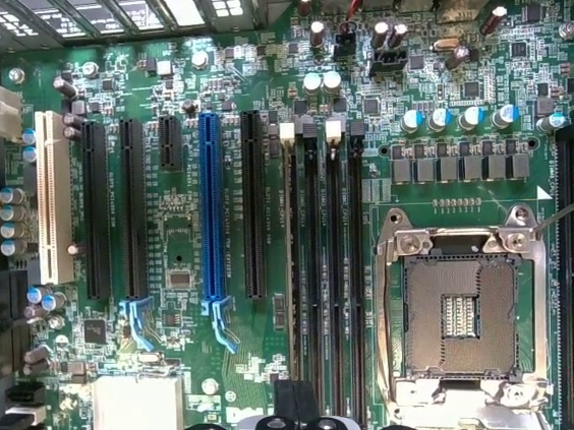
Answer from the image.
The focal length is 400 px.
The bare metal-framed socket @ (466, 309) has a width of 7.8 centimetres.
The z-distance from the camera to the bare metal-framed socket @ (466, 309) is 18.7 centimetres.
Along the camera's viewing axis, the motherboard @ (181, 227) is 20.4 centimetres out.
